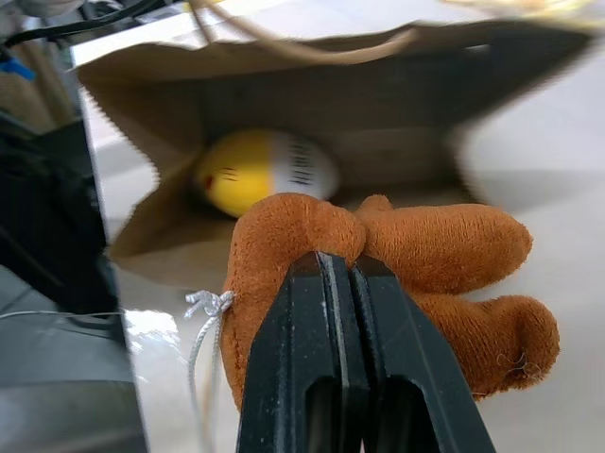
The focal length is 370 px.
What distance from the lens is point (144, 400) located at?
7.64 inches

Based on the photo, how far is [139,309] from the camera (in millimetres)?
233

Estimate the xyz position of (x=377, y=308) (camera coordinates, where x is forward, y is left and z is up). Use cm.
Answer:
(6.8, -1.5, -1.5)

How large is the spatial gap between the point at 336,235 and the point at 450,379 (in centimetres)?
5.2

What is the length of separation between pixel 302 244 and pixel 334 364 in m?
0.05

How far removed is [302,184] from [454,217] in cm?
11.9

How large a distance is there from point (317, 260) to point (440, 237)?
1.67 inches

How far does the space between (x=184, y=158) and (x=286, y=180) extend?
0.06m

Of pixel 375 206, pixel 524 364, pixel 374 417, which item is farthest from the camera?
pixel 375 206

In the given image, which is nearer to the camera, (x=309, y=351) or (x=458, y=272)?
(x=309, y=351)

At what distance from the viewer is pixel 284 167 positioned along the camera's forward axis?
22.1cm

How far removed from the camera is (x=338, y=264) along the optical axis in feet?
0.28

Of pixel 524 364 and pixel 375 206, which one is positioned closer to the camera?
pixel 524 364

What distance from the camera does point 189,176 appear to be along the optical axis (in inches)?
8.88

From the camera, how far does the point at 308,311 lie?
68mm

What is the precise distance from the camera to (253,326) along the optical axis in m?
0.10

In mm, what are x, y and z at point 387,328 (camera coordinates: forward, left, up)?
(65, -15, -18)

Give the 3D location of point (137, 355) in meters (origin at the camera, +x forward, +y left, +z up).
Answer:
(0.212, 0.092, -0.074)

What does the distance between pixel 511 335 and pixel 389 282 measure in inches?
1.68

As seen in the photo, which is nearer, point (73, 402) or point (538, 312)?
point (538, 312)

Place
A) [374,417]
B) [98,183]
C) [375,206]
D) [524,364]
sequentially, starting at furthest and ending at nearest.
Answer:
[98,183] → [375,206] → [524,364] → [374,417]

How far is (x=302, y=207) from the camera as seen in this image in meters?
0.11

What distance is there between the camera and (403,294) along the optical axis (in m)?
0.07
